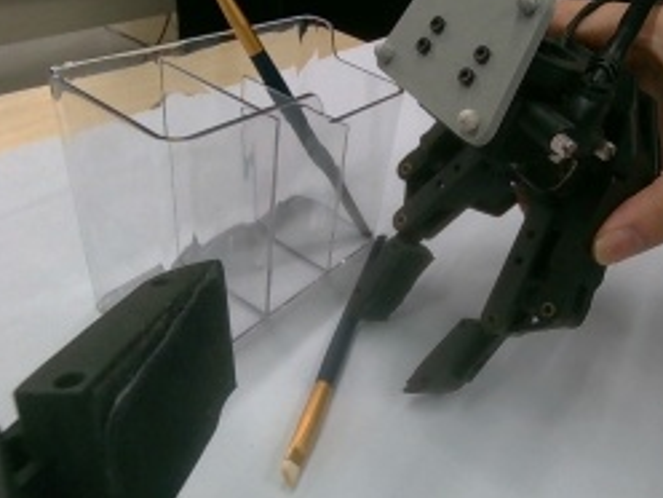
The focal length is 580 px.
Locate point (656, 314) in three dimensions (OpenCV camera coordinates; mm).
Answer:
(172, 35, 286)

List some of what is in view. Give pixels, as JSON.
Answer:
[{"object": "clear divided organizer", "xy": [180, 119]}]

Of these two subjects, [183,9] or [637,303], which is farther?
[183,9]

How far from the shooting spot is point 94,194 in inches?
8.28

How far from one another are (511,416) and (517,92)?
0.426 ft

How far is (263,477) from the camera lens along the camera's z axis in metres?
0.200

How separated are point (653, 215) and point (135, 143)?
15.9 cm

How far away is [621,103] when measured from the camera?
174 mm

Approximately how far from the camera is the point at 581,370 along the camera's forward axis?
25.0cm

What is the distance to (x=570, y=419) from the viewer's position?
0.748 feet

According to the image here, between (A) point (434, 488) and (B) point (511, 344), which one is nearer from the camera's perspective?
(A) point (434, 488)

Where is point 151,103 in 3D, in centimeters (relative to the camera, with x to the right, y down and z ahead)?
(-6.6, -5.4, 22.8)

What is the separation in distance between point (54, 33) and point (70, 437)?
189.5 centimetres

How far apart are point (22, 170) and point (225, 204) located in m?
0.182

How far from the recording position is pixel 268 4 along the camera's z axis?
140.2cm

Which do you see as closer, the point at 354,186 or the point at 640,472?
the point at 640,472

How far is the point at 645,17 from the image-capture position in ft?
0.563

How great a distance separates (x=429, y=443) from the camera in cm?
21.6
